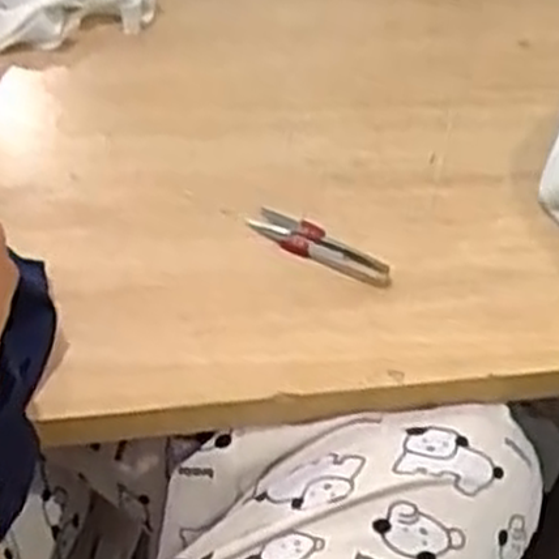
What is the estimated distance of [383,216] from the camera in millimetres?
690

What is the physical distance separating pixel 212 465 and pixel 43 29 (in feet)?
1.303

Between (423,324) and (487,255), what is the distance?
3.22 inches

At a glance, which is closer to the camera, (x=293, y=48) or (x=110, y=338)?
(x=110, y=338)

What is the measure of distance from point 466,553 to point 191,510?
164 millimetres

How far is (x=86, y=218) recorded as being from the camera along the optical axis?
2.222 ft

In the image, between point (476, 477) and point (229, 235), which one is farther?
point (229, 235)

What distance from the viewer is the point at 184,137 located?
0.753 metres

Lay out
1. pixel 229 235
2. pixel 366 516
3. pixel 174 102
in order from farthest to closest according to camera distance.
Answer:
1. pixel 174 102
2. pixel 229 235
3. pixel 366 516

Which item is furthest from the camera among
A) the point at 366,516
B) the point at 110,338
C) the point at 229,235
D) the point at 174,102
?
the point at 174,102

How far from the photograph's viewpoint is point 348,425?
1.927ft

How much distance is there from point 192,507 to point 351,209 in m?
0.228

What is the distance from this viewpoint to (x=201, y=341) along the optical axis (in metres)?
0.608

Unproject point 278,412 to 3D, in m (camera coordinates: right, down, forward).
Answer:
(0.000, 0.077, 0.587)

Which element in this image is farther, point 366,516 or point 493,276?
point 493,276

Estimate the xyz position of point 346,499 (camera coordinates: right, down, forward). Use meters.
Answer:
(0.037, 0.120, 0.546)

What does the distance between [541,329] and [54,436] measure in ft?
0.987

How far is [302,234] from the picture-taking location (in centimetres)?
67.3

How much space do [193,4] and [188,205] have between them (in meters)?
0.247

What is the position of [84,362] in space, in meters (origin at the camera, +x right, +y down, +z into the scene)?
(-0.111, 0.048, 0.588)

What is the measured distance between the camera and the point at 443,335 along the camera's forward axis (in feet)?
2.038

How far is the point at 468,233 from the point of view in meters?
0.685

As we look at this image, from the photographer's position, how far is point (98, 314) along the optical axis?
61.7 centimetres
